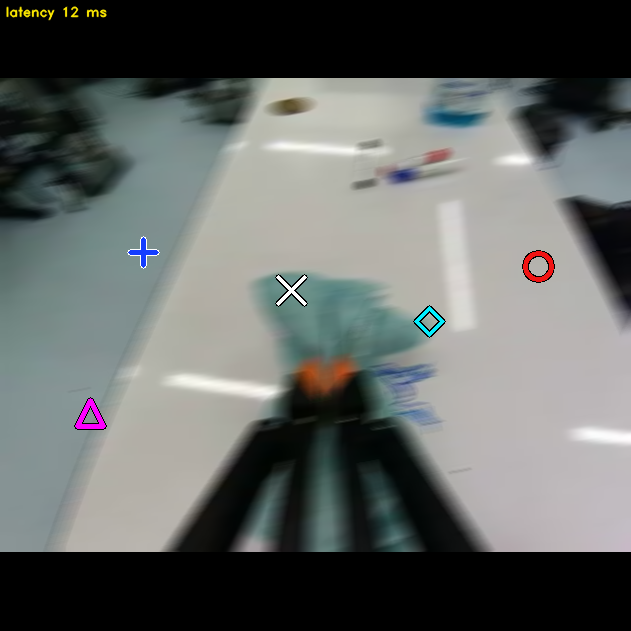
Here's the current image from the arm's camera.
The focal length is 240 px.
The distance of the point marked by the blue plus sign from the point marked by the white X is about 1.619 m.
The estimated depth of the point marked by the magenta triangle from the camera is 0.979 m.
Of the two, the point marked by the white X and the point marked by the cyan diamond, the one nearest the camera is the point marked by the white X.
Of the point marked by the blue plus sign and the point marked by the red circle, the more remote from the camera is the point marked by the blue plus sign.
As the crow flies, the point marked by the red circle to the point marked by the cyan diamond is 0.191 m.
